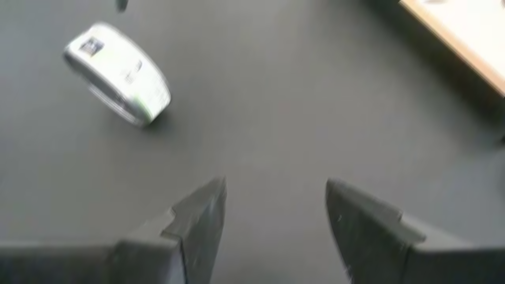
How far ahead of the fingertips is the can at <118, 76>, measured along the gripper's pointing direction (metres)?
About 0.088 m along the axis.
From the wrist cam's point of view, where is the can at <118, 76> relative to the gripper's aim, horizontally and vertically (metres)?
The offset is 0.106 m left and 0.038 m up.
